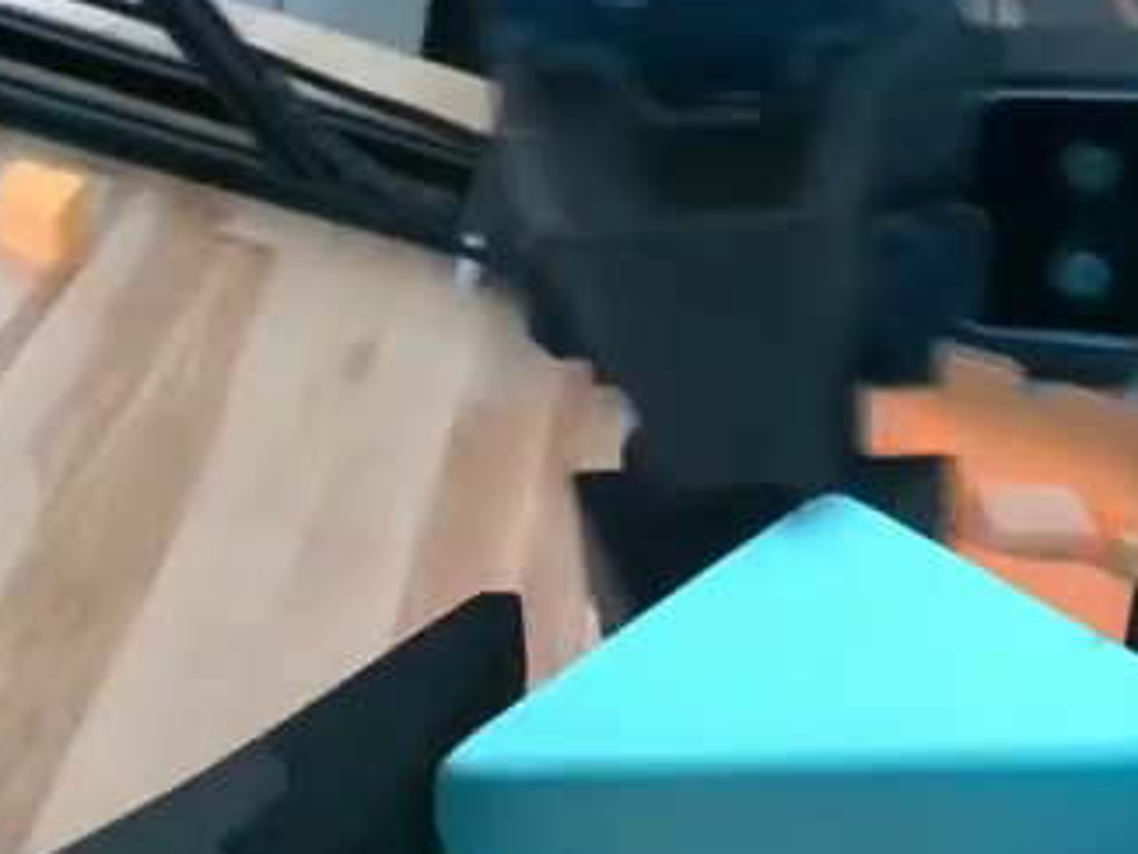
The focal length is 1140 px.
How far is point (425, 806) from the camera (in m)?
0.078
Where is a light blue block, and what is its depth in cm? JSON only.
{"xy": [852, 775], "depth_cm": 7.4}
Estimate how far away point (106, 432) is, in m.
0.455
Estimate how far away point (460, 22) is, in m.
0.890
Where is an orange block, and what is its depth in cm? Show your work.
Location: (40, 190)
Edge pixels: (38, 162), (38, 267)
Apparent span = 267 - 162 = 105 px
True span: about 4.8 cm
Distance = focal length * true span / apparent span = 1140 * 4.8 / 105 = 52.1 cm
